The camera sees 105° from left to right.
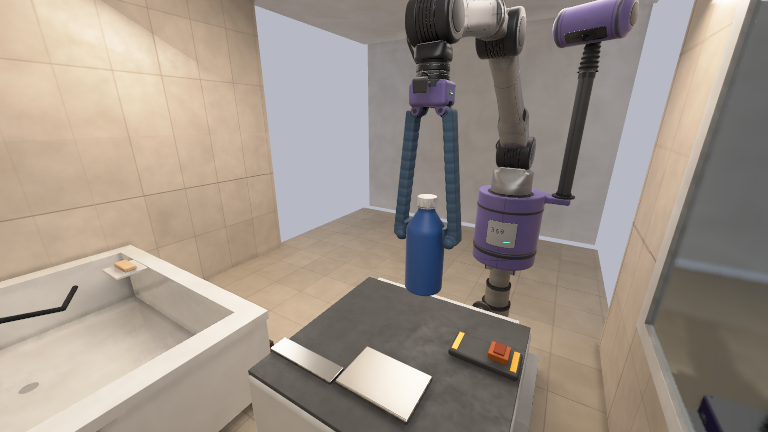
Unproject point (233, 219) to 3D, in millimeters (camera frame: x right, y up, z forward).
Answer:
(-1531, -36, 3034)

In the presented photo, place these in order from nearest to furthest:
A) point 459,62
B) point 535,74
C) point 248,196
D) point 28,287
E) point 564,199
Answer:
point 564,199, point 28,287, point 248,196, point 535,74, point 459,62

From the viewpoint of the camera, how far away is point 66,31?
1857mm

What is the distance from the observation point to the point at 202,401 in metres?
1.309

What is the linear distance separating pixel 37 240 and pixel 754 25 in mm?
3408

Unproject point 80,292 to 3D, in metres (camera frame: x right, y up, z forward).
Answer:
(-2.060, -0.519, 2.024)

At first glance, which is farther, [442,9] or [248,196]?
[248,196]

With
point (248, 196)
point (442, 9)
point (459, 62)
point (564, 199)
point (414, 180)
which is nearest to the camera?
point (442, 9)

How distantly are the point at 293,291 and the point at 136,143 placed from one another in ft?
5.498

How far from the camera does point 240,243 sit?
314.8cm

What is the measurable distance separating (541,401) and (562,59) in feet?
11.455

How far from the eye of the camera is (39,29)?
1765 millimetres

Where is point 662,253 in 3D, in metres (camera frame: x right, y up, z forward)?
(0.972, -0.131, 1.041)

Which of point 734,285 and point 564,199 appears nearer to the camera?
point 734,285

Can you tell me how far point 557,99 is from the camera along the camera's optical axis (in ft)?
11.507

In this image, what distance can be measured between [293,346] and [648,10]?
14.034 feet

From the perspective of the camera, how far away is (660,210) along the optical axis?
53.46 inches

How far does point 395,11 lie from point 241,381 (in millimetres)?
3480

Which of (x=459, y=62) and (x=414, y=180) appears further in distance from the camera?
(x=414, y=180)

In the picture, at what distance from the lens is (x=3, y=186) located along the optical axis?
5.727ft

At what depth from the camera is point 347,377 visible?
733 mm

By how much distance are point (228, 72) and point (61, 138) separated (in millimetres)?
1336

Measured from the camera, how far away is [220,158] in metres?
2.817
